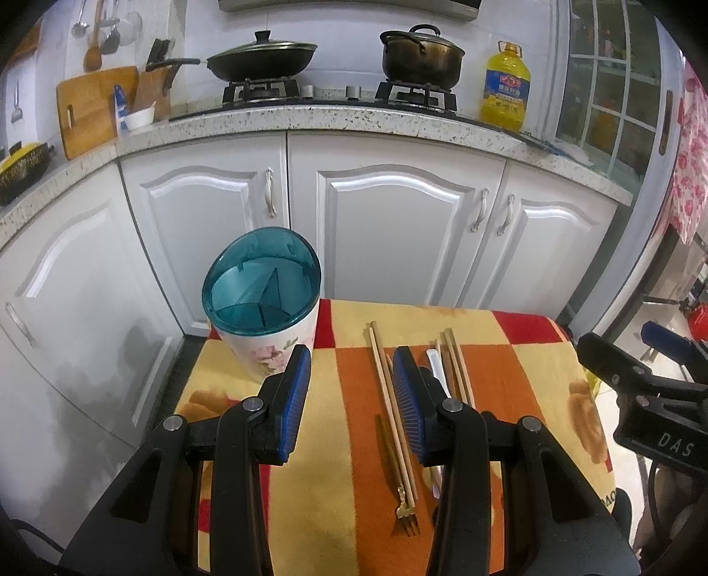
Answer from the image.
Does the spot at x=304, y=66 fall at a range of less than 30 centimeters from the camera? nope
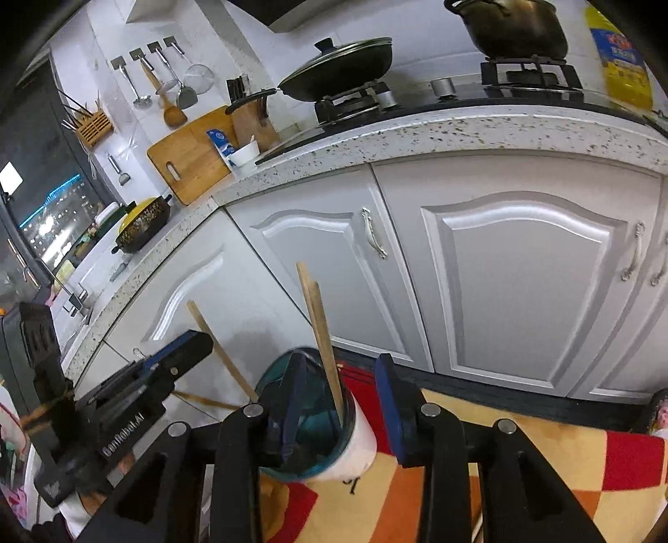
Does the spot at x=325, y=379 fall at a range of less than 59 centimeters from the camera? yep
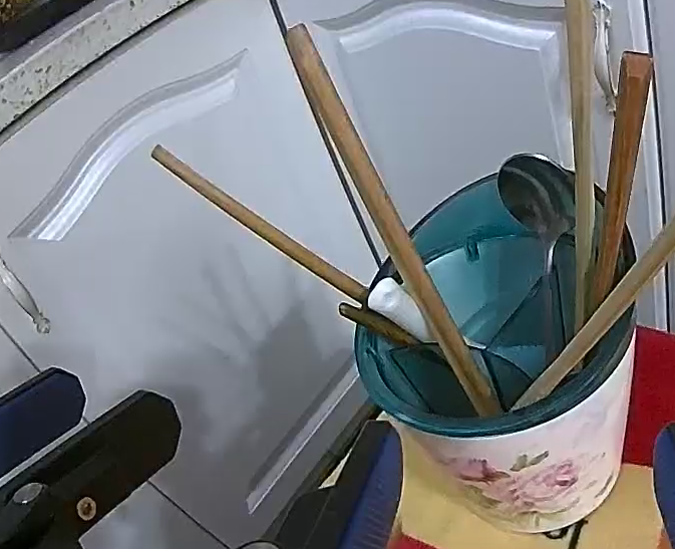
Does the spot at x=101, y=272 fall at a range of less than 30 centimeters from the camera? nope
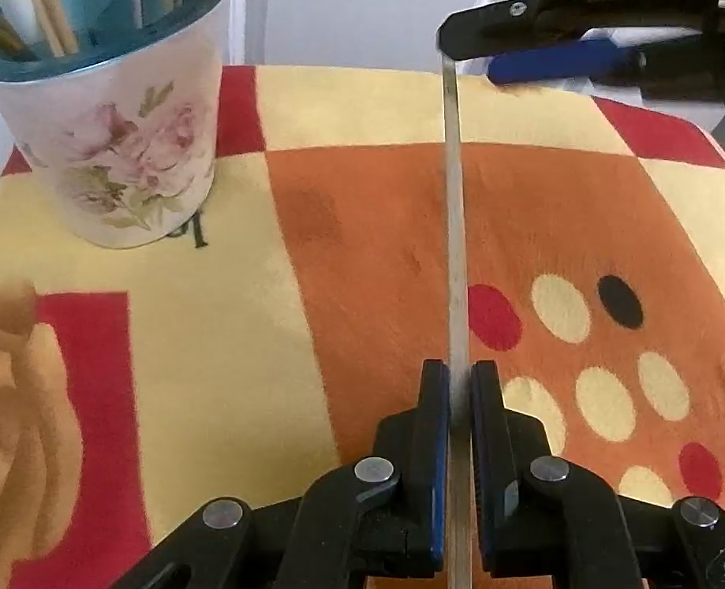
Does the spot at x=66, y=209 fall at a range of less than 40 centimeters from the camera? yep
